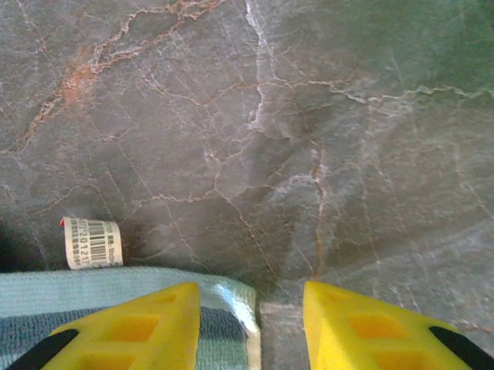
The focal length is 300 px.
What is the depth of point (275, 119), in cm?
9.1
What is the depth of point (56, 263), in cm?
11.5
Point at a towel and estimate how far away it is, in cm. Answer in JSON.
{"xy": [38, 301], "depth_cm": 10.3}
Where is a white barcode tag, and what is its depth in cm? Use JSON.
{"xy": [93, 242], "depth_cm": 10.3}
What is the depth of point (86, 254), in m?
0.103
